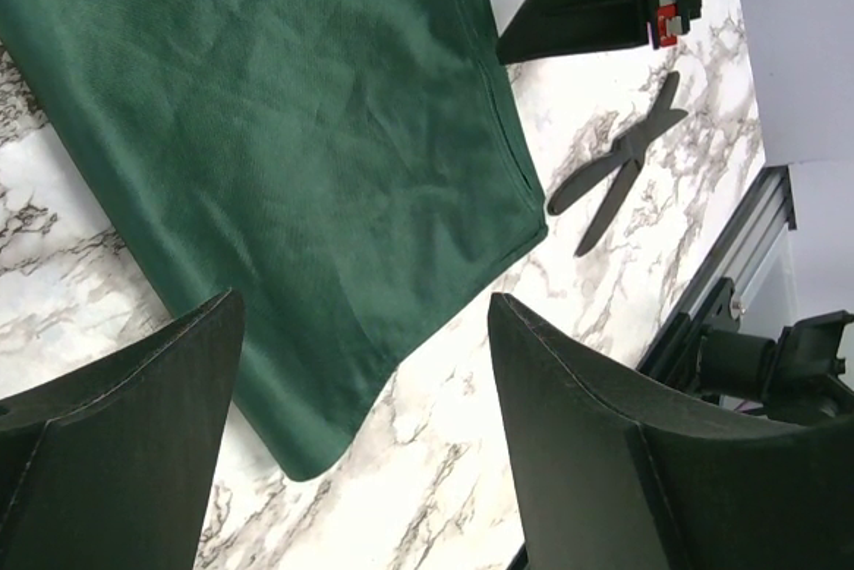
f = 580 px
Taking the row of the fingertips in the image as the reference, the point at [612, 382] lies below it.
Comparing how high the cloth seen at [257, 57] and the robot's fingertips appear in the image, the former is higher.
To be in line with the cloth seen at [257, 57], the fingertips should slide 2.0 in to the left.
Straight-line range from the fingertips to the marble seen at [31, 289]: 5.1 in.
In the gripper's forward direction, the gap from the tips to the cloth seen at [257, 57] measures 5.4 in.
